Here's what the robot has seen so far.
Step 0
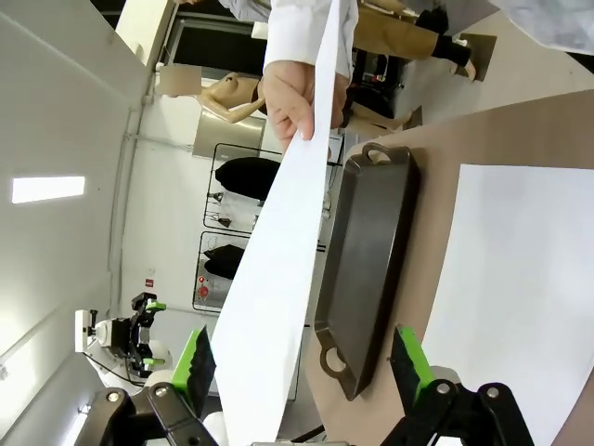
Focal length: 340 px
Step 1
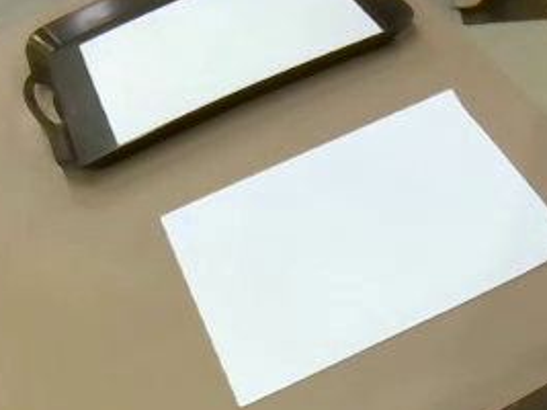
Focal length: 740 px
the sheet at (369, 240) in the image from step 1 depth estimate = 0.60 m
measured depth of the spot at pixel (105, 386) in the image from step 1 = 0.57 m
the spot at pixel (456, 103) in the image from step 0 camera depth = 1.70 m
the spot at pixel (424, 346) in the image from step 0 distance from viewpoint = 0.36 m
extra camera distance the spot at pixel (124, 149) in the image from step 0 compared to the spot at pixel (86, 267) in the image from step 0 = 0.54 m
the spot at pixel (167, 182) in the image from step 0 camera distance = 4.17 m
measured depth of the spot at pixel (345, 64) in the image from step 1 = 0.75 m
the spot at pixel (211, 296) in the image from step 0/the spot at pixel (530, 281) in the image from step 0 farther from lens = The spot at pixel (211, 296) in the image from step 0
